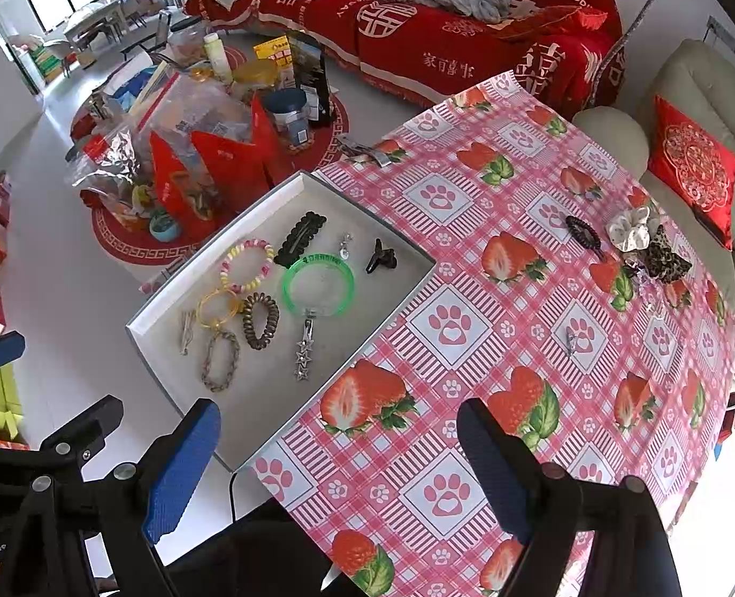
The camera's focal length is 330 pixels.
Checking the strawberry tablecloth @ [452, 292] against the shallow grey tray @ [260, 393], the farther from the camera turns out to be the strawberry tablecloth.
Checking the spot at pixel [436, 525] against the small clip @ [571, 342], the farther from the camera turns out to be the small clip @ [571, 342].
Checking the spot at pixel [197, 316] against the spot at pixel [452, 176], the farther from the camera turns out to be the spot at pixel [452, 176].
